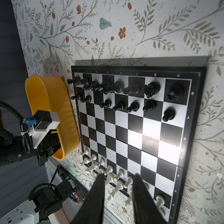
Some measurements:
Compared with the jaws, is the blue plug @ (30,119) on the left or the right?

left

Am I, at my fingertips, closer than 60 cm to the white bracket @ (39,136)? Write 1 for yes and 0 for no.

1

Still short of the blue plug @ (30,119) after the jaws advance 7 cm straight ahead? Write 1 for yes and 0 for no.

1

